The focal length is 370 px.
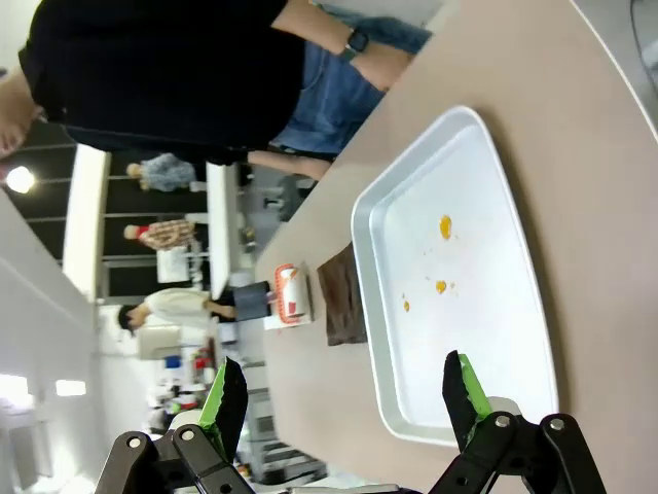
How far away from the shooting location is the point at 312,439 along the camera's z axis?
0.85 m

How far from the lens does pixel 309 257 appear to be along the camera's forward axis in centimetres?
82.4

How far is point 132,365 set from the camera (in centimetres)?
497.6

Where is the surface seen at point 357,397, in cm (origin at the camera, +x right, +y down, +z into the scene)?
(5.1, 25.7, 64.2)

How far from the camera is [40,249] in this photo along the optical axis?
295.1 cm

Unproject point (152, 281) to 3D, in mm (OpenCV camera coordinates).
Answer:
(-2996, 448, 5889)

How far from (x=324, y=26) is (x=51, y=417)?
3.90m

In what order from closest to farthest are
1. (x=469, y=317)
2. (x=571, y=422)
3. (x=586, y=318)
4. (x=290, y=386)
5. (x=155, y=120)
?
(x=571, y=422)
(x=586, y=318)
(x=469, y=317)
(x=155, y=120)
(x=290, y=386)

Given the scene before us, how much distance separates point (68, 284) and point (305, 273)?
170.00 inches

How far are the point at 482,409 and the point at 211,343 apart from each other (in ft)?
8.45

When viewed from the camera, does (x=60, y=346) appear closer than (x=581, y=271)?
No

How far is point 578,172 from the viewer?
0.853 ft

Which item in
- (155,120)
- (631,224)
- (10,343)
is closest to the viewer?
(631,224)

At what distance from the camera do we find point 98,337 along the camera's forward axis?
4.89 metres

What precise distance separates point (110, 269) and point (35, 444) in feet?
12.85

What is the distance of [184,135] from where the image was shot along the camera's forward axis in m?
0.70

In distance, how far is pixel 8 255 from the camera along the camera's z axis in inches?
87.56

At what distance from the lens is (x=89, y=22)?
0.45 m

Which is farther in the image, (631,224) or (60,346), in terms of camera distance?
(60,346)

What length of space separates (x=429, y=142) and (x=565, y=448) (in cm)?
40.1

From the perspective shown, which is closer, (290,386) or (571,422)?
(571,422)

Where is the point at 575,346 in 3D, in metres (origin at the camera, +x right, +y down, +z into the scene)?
(0.212, 0.078, 0.267)

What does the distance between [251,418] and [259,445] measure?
19.7 centimetres
